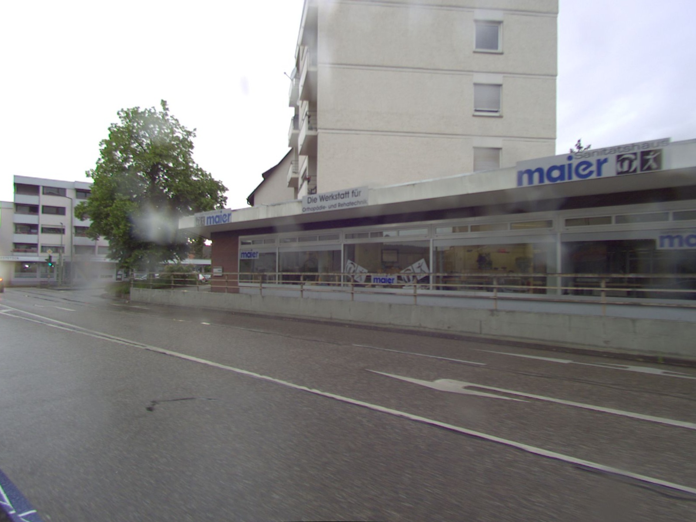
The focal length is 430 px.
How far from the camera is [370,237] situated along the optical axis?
61.6 ft

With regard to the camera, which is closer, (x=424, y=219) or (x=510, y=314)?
(x=510, y=314)

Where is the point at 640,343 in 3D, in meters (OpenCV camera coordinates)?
(5.92, 1.63, 8.96)

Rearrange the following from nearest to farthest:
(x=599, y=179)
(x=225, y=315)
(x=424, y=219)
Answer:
(x=599, y=179)
(x=424, y=219)
(x=225, y=315)

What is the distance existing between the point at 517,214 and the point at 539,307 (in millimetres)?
2569

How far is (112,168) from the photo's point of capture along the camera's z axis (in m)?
32.8

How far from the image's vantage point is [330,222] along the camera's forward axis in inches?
664

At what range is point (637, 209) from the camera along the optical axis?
10480mm

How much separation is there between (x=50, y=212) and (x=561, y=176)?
7188cm

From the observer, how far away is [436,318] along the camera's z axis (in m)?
11.9

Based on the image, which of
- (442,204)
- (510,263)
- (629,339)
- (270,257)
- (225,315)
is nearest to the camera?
(629,339)

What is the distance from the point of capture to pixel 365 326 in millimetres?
13168

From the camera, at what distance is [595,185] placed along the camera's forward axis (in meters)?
10.4

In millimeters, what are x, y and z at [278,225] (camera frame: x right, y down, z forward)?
(-2992, -1490, 18582)

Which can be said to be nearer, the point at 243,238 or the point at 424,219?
the point at 424,219

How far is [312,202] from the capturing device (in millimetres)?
15446

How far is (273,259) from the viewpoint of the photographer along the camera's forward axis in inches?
911

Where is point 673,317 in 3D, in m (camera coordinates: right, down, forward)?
(7.37, 1.24, 10.06)

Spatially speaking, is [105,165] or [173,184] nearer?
[173,184]

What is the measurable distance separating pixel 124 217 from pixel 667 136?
2568 centimetres

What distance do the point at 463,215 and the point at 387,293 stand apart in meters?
3.30

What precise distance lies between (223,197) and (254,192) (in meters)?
4.30

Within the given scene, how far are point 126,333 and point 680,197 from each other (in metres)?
13.2
